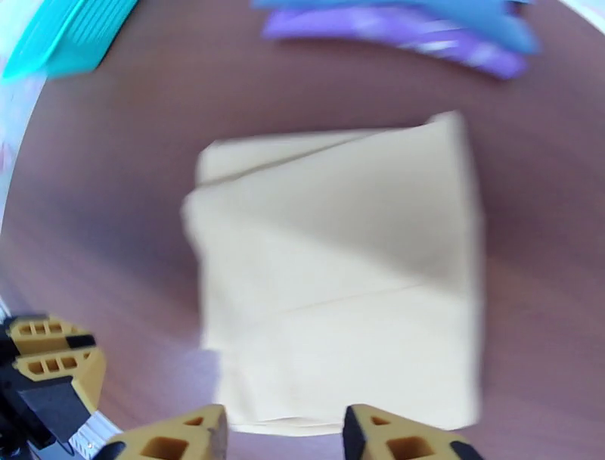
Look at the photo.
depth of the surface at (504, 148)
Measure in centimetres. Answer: 20.1
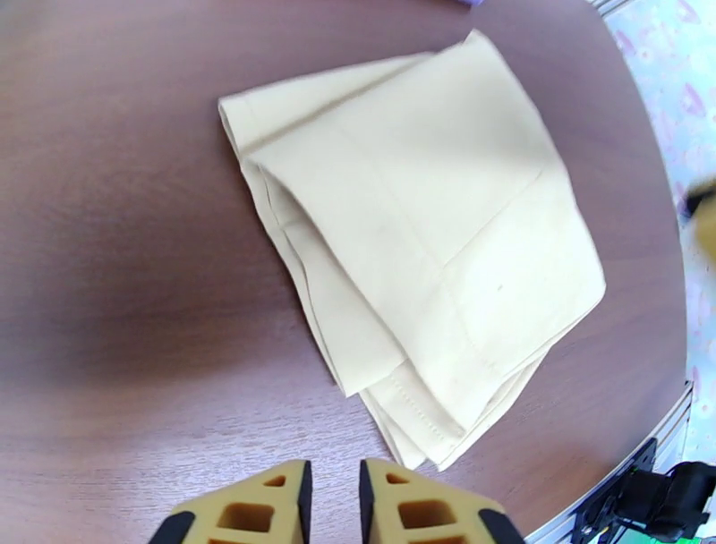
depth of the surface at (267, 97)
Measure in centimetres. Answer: 18.7
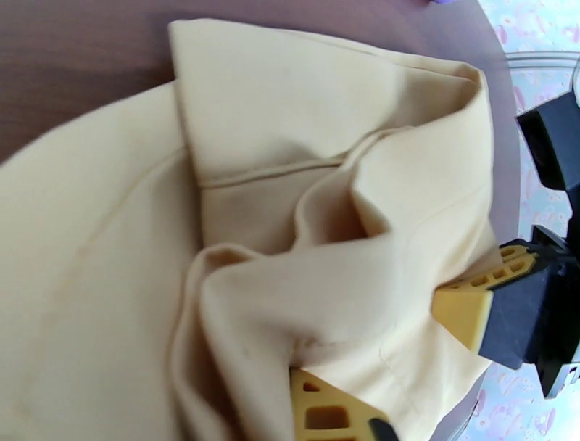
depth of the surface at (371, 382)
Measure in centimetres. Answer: 10.8
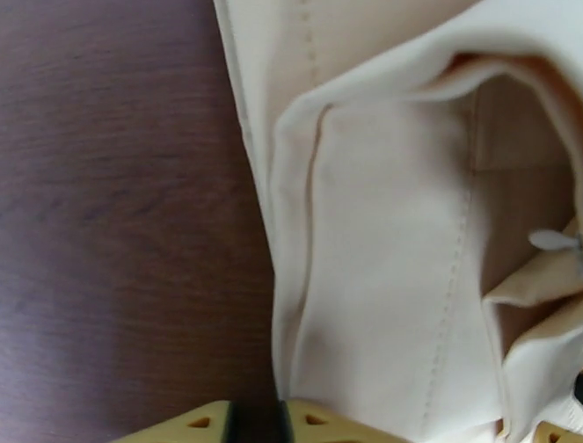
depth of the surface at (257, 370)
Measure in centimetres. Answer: 8.5
